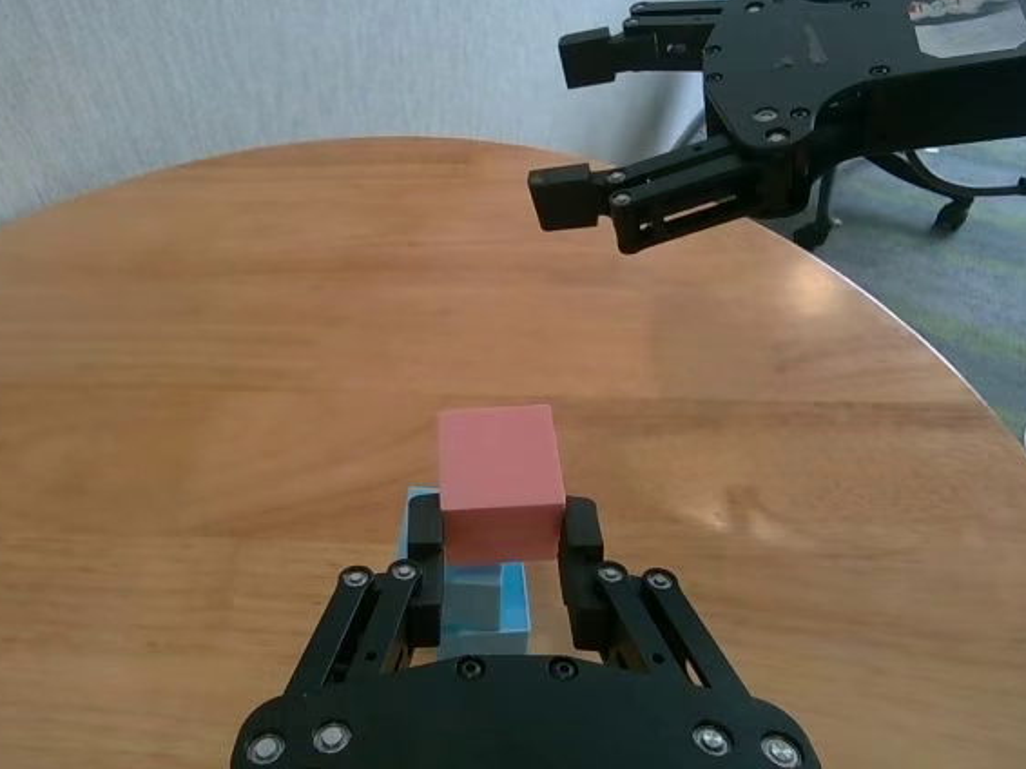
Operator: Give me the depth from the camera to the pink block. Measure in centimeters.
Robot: 17.3
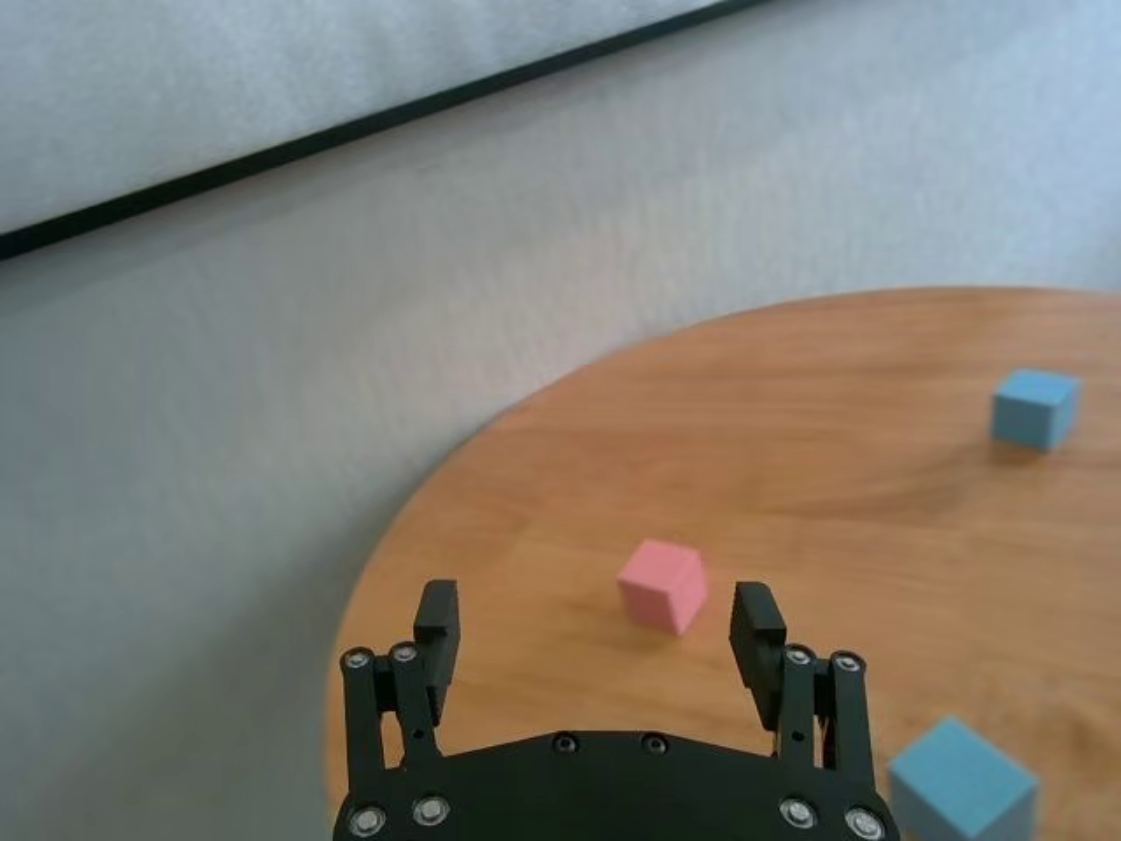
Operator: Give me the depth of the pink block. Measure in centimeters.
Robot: 32.0
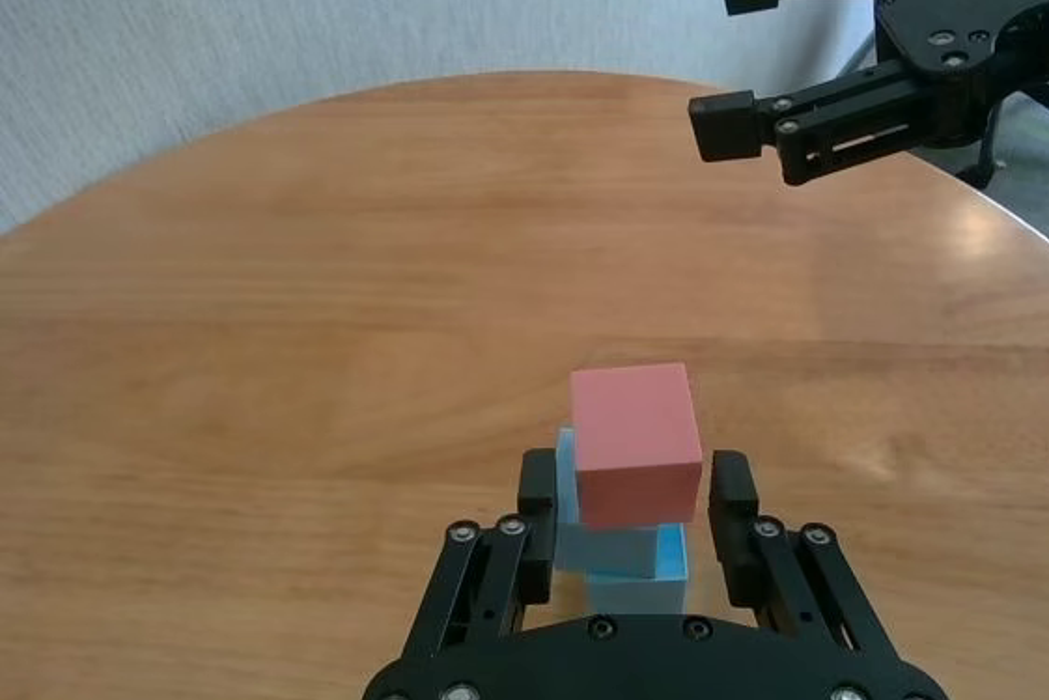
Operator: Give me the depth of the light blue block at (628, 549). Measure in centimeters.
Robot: 20.3
